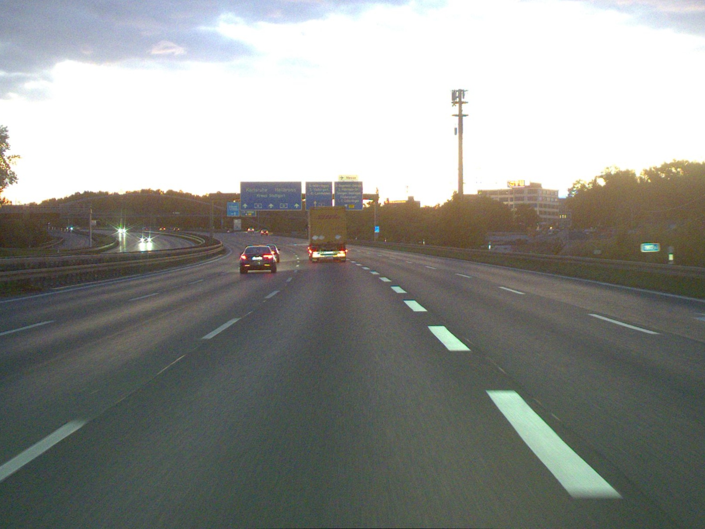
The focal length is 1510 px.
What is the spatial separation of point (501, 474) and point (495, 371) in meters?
8.15

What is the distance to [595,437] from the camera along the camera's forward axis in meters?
12.0

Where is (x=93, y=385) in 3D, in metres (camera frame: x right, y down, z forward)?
(-2.87, 1.32, 16.76)

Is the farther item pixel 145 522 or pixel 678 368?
pixel 678 368

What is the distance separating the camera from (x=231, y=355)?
20585mm

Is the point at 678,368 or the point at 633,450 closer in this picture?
the point at 633,450

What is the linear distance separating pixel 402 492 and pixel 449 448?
1.99 metres

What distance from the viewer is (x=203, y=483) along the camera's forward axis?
9.88m

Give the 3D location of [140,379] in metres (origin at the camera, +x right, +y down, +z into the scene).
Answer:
(-2.42, 1.30, 17.27)

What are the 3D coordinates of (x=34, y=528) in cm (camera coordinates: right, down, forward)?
(-173, 142, 822)

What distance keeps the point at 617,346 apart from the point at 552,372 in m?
4.46

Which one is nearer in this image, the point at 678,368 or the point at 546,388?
the point at 546,388

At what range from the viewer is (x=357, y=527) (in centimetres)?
829

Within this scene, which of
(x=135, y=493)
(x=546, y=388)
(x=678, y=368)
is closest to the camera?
(x=135, y=493)

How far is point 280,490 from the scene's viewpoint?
9471 millimetres

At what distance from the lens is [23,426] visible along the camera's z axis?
12.8 meters

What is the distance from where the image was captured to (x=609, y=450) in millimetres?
11263

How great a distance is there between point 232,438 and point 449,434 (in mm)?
1743

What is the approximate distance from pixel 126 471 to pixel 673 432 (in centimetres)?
464

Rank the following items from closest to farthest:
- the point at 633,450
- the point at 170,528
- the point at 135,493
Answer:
the point at 170,528 < the point at 135,493 < the point at 633,450

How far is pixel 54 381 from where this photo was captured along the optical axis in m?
17.2

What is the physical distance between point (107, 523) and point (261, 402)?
635 centimetres

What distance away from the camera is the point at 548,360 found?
64.1 feet
